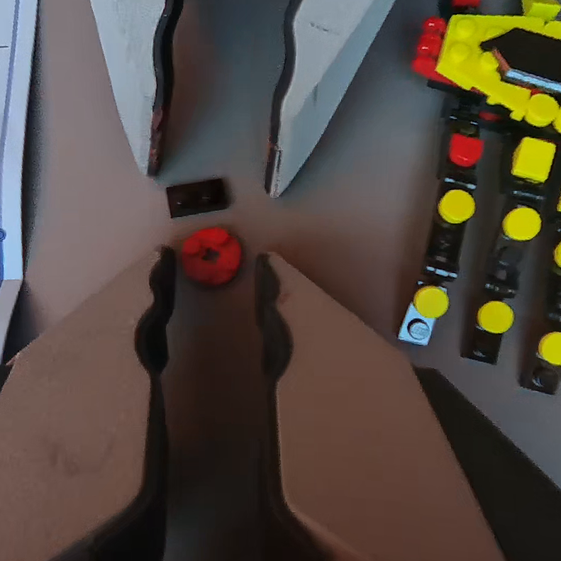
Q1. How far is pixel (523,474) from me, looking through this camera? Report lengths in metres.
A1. 0.079 metres

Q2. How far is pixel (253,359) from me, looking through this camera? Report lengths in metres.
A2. 0.148 metres

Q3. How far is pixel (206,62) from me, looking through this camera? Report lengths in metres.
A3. 0.172 metres

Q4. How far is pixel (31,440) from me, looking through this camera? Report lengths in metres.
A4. 0.076 metres

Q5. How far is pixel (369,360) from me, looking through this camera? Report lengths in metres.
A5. 0.098 metres

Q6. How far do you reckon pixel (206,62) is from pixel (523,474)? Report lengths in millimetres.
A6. 141 millimetres

